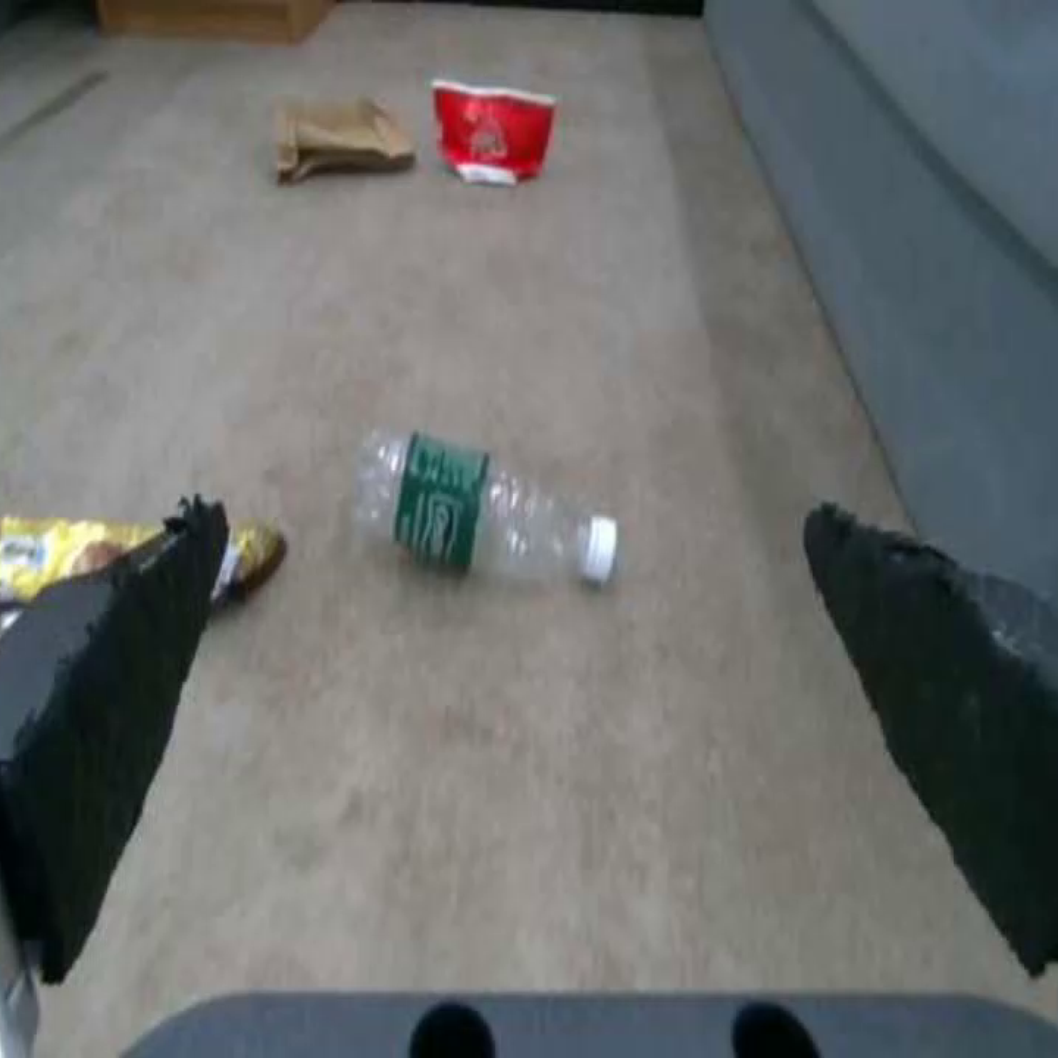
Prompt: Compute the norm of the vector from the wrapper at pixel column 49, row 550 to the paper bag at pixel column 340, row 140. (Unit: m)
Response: 0.611

